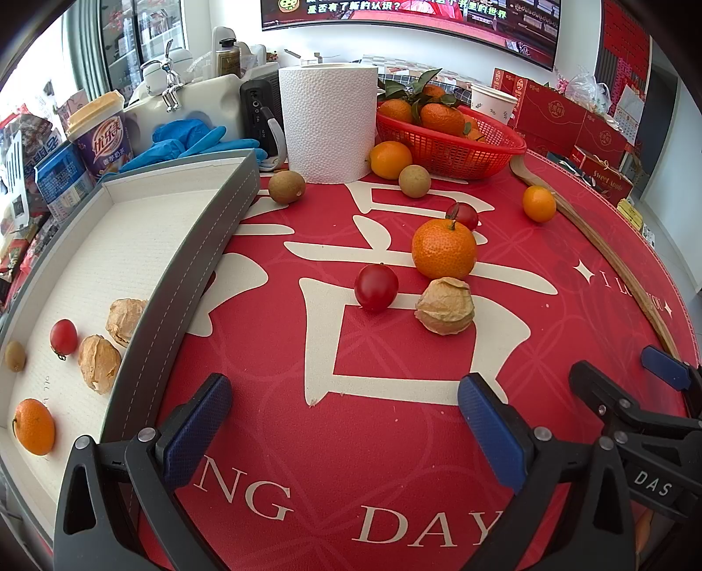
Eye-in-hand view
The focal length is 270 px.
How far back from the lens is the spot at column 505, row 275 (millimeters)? About 152 millimeters.
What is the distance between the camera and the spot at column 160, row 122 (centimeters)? About 19.8 centimeters.
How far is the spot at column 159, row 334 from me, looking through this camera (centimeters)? About 10.0 centimeters.
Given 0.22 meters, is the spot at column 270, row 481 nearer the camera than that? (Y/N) Y.
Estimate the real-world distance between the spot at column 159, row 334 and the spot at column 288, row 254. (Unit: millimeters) About 89 millimeters.
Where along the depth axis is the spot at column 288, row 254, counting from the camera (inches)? About 6.3 inches.
